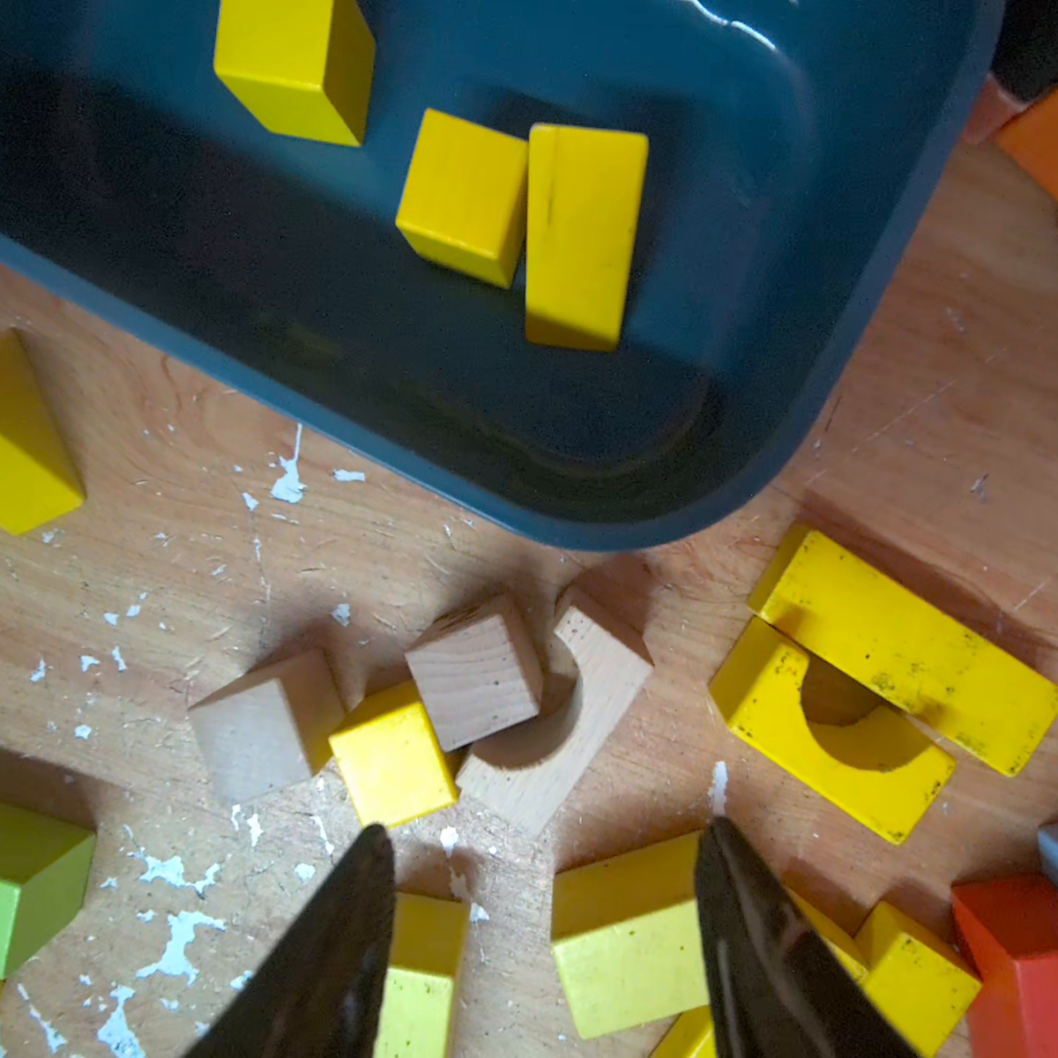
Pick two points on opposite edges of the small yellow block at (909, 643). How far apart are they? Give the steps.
True size ≈ 2.9 cm
Edges: (878, 693), (933, 607)
Apparent size = sqrt((933 - 878)^2 + (693 - 607)^2) = 102 px
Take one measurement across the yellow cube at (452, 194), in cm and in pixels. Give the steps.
True size ≈ 3.2 cm
Edges: (405, 182), (523, 214)
Apparent size = sqrt((523 - 405)^2 + (214 - 182)^2) = 122 px
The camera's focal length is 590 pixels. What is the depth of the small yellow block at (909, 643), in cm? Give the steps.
Distance = focal length * true size / apparent size = 590 * 2.9 / 102 = 16.8 cm
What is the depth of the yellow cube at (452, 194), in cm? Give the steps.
Distance = focal length * true size / apparent size = 590 * 3.2 / 122 = 15.5 cm
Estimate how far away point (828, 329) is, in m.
0.13
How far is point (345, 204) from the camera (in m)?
0.19
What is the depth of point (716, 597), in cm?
19.4
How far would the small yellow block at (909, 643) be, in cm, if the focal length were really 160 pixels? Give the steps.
Distance = focal length * true size / apparent size = 160 * 2.9 / 102 = 4.5 cm
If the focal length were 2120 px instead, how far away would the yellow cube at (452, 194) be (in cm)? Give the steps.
Distance = focal length * true size / apparent size = 2120 * 3.2 / 122 = 55.6 cm
